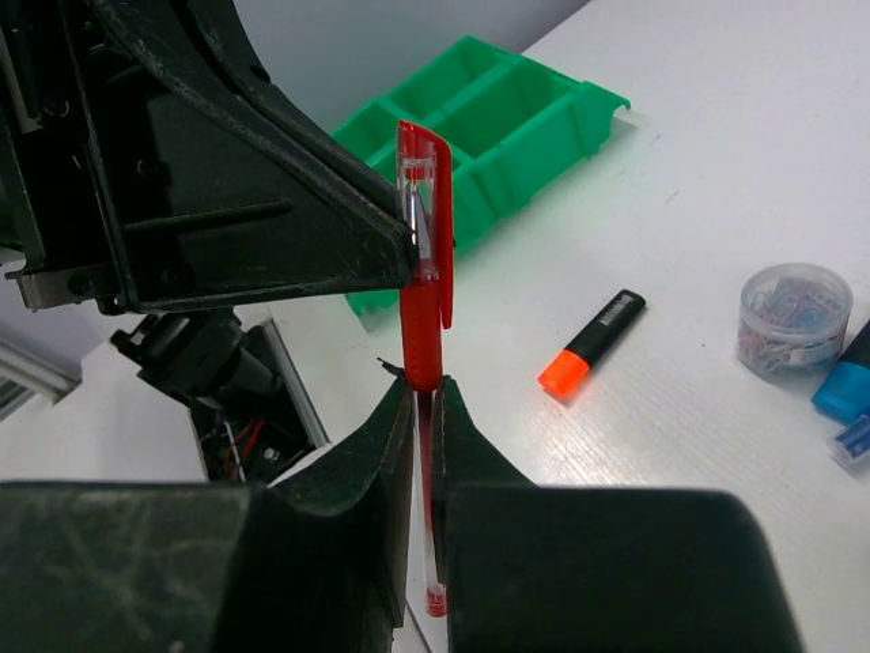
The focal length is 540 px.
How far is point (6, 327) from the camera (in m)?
0.66
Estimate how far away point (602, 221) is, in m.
0.50
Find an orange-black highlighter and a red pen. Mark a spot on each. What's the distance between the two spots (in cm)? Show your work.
Orange-black highlighter: at (575, 361), depth ~ 40.5 cm
Red pen: at (424, 155), depth ~ 12.4 cm
Offset in the image plane ~ 12.3 cm
Depth offset = 40.5 - 12.4 = 28.1 cm
Distance = sqrt(offset in the image plane**2 + depth offset**2) = sqrt(12.3**2 + 28.1**2) = 30.7 cm
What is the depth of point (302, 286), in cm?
13.8
